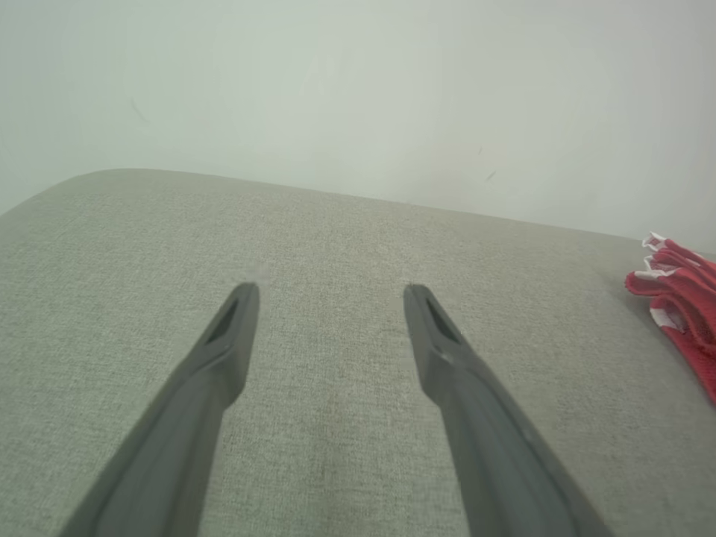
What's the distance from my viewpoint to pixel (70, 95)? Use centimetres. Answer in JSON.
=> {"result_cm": 53}
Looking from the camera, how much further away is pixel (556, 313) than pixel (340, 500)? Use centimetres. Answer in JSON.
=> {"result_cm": 13}
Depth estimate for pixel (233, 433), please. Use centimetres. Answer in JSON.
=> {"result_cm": 17}
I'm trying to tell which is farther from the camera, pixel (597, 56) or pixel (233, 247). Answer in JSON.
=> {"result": "pixel (597, 56)"}
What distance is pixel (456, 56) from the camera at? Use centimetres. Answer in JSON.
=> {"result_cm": 54}
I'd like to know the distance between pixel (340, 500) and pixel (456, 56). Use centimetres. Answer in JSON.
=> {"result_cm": 58}
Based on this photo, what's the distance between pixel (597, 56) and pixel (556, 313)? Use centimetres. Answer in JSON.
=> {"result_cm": 47}
